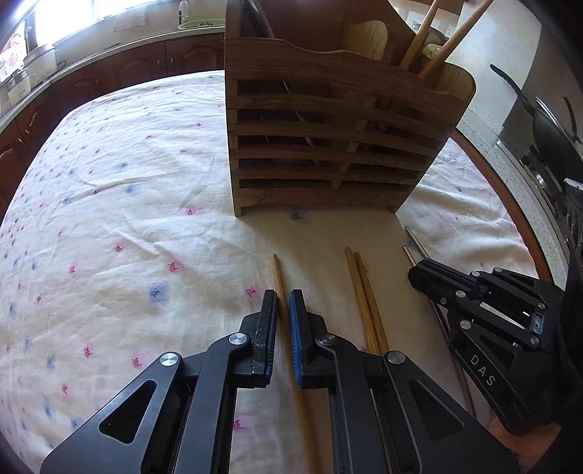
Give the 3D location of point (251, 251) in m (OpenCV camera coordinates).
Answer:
(-0.018, 0.007, 0.143)

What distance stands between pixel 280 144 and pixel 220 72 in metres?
0.335

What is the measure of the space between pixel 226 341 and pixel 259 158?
0.319 feet

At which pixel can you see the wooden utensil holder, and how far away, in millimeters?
(328, 146), 118 millimeters

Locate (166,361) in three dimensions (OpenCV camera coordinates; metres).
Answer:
(-0.040, 0.043, 0.063)

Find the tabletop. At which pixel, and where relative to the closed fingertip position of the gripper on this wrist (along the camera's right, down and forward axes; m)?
(109, 219), offset (-0.134, -0.051, 0.008)

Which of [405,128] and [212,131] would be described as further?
[212,131]

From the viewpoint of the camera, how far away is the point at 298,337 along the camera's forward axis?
0.084 meters

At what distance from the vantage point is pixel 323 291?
0.442 feet

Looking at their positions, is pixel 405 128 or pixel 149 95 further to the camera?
pixel 149 95

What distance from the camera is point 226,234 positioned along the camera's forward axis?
147mm

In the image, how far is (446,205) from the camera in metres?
0.203

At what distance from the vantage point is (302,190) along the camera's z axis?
146 millimetres

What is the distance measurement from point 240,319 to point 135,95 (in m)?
0.392

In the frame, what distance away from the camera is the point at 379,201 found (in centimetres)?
16.7

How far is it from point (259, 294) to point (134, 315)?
0.079 m

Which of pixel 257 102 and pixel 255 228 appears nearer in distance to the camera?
pixel 257 102

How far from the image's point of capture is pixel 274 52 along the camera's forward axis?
0.069 meters

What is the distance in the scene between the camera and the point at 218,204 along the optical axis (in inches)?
6.28
